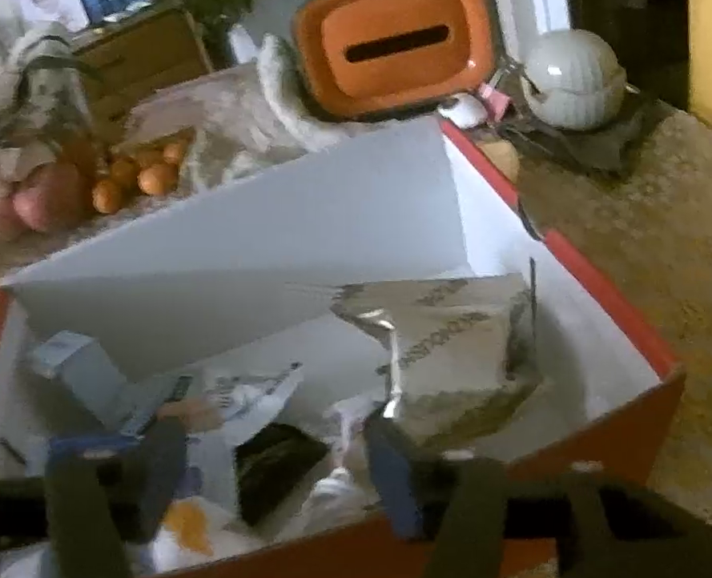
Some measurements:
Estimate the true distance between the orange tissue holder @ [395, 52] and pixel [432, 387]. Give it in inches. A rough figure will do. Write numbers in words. fifteen inches
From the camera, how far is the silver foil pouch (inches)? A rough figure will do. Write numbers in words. nine inches
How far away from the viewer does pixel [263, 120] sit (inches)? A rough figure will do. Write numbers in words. twenty-two inches
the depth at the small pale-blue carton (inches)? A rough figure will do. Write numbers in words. eleven inches
